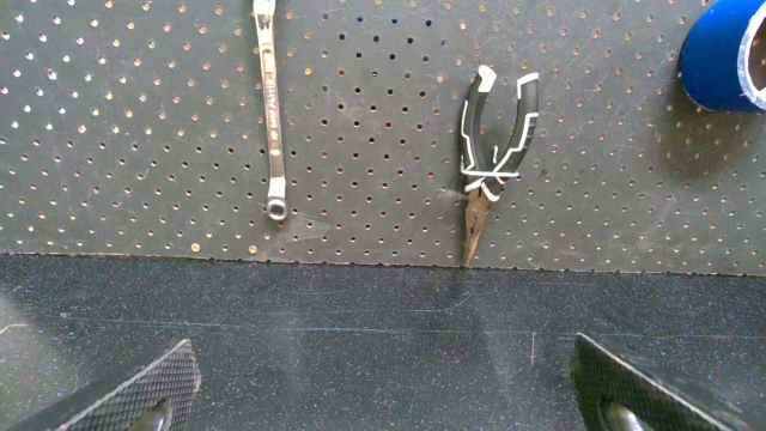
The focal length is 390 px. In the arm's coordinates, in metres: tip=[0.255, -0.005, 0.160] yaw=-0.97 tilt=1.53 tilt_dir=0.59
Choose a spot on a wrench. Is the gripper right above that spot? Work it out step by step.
Wrench: pixel (269, 67)
Where the gripper would land: below the image
Error right in the image ≈ -0.093 m
Error up in the image ≈ 0.230 m
Image right, in the arm's axes = (cos(yaw), sin(yaw)) = (cos(-0.97), sin(-0.97)) = (0.565, -0.825)
Image up, in the arm's axes = (-sin(yaw), cos(yaw)) = (0.825, 0.565)
Move = error right * image right + error up * image up = -0.093 * (0.565, -0.825) + 0.230 * (0.825, 0.565) = (0.137, 0.207) m
Goal = tip + move = (0.255, -0.005) + (0.137, 0.207) = (0.392, 0.202) m
Distance to move = sqrt(0.137^2 + 0.207^2) = 0.248 m
Lined up (within 0.02 m)? 0.248 >= 0.02, so no
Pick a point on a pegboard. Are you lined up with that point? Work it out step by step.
Pegboard: pixel (134, 161)
Where the gripper would land: below the image
Error right in the image ≈ -0.211 m
Error up in the image ≈ 0.225 m
Image right, in the arm's axes = (cos(yaw), sin(yaw)) = (cos(-0.97), sin(-0.97)) = (0.565, -0.825)
Image up, in the arm's axes = (-sin(yaw), cos(yaw)) = (0.825, 0.565)
Move = error right * image right + error up * image up = -0.211 * (0.565, -0.825) + 0.225 * (0.825, 0.565) = (0.066, 0.301) m
Goal = tip + move = (0.255, -0.005) + (0.066, 0.301) = (0.321, 0.296) m
Distance to move = sqrt(0.066^2 + 0.301^2) = 0.308 m
Lined up (within 0.02 m)? 0.308 >= 0.02, so no
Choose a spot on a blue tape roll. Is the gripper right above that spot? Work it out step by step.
Blue tape roll: pixel (716, 78)
Where the gripper would land: below the image
Error right in the image ≈ 0.230 m
Error up in the image ≈ 0.239 m
Image right, in the arm's axes = (cos(yaw), sin(yaw)) = (cos(-0.97), sin(-0.97)) = (0.565, -0.825)
Image up, in the arm's axes = (-sin(yaw), cos(yaw)) = (0.825, 0.565)
Move = error right * image right + error up * image up = 0.230 * (0.565, -0.825) + 0.239 * (0.825, 0.565) = (0.327, -0.055) m
Goal = tip + move = (0.255, -0.005) + (0.327, -0.055) = (0.582, -0.060) m
Distance to move = sqrt(0.327^2 + (-0.055)^2) = 0.332 m
Lined up (within 0.02 m)? 0.332 >= 0.02, so no
